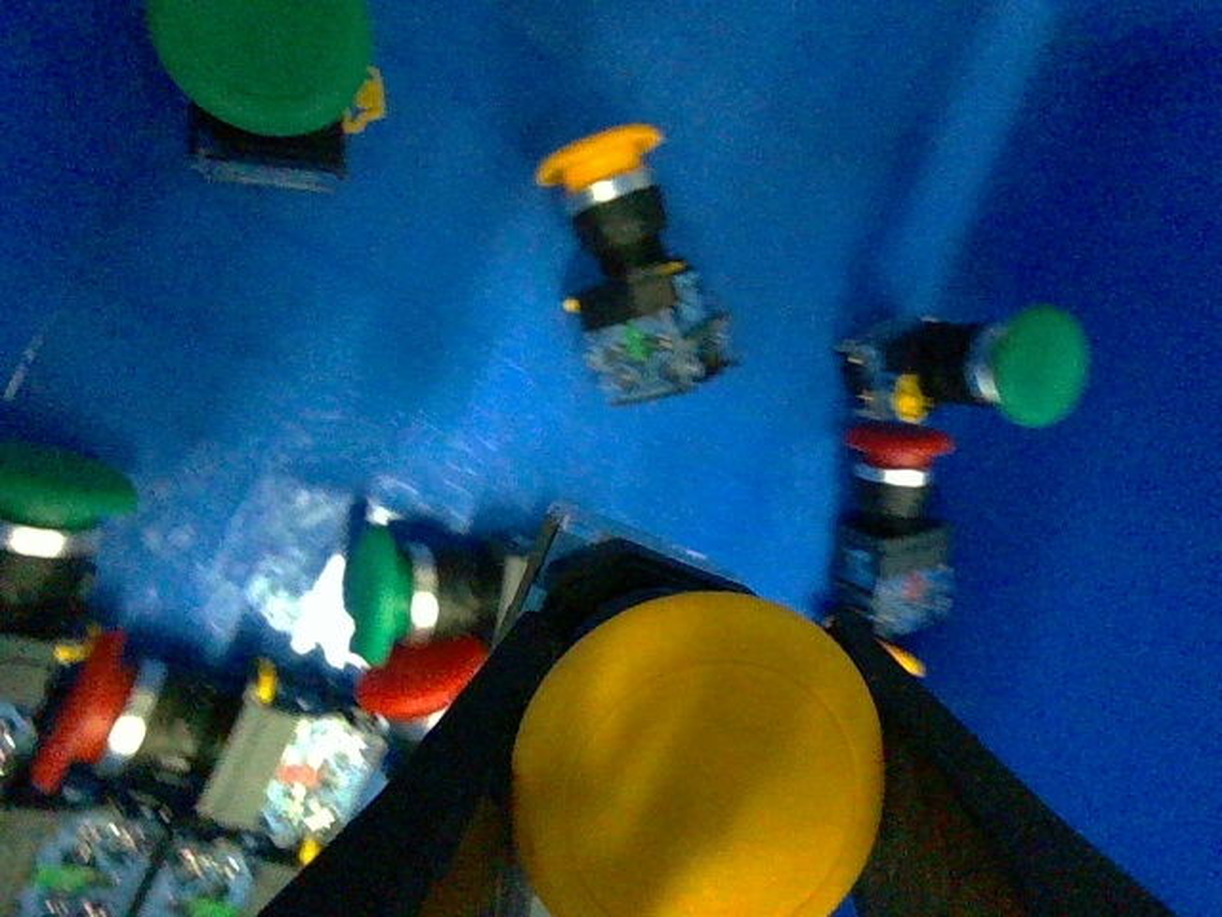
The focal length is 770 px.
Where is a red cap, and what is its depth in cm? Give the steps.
Position in the image: (884, 444)
Edge pixels: (852, 447), (953, 447)
Apparent size = 953 - 852 = 101 px
Real size: about 3.3 cm
Distance from the camera = focal length * real size / apparent size = 770 * 3.3 / 101 = 25.2 cm
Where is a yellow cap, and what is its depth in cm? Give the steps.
Position in the image: (697, 755)
Edge pixels: (514, 754), (881, 754)
Apparent size = 881 - 514 = 367 px
Real size: about 3.8 cm
Distance from the camera = focal length * real size / apparent size = 770 * 3.8 / 367 = 8.0 cm
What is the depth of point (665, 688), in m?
0.076
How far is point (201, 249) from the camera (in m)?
0.193
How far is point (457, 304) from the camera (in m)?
0.221
